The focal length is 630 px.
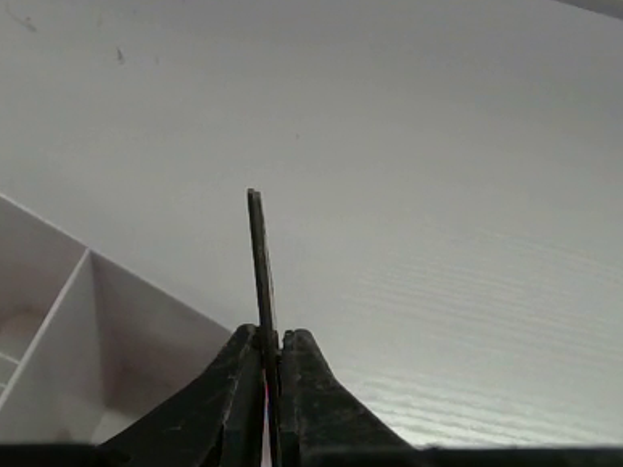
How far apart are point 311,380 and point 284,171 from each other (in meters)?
0.226

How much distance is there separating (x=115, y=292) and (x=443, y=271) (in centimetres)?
17.7

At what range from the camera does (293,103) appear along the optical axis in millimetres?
344

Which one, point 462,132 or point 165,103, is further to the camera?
point 462,132

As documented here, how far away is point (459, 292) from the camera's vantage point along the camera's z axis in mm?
308

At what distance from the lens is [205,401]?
0.095 meters

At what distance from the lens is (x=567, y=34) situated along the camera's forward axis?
405 millimetres

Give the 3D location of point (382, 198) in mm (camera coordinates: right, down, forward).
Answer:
(36, -17, 325)

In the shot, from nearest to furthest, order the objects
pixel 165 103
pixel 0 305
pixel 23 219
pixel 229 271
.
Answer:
pixel 23 219, pixel 0 305, pixel 229 271, pixel 165 103

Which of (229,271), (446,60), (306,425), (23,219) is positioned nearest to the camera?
(306,425)

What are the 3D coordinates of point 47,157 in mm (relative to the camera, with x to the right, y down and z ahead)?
(-128, -37, 305)

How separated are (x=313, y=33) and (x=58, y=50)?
5.52 inches

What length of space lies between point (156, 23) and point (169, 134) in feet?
0.246

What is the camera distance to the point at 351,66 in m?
0.363

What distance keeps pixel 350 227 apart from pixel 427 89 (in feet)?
0.343

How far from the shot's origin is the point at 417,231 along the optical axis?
1.050 ft

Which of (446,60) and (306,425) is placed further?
(446,60)

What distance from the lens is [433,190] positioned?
333 millimetres

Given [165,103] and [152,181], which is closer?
[152,181]

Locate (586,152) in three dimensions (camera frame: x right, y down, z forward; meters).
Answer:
(0.156, -0.046, 0.363)

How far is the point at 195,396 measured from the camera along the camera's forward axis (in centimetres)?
9.8

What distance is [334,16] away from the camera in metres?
0.379

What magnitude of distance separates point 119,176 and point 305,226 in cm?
9.3
